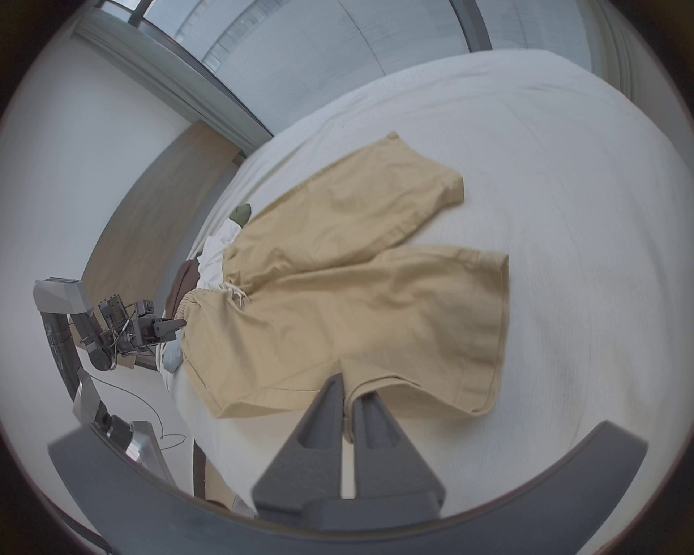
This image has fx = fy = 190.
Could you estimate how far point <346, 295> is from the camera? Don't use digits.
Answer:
Twenty-one centimetres
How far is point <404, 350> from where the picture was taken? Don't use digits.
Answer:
Fifteen centimetres
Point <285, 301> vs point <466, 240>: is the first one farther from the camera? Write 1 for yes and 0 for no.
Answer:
1
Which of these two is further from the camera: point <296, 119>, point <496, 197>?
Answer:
Point <296, 119>
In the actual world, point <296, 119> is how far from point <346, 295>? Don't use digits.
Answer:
One hundred thirty-three centimetres
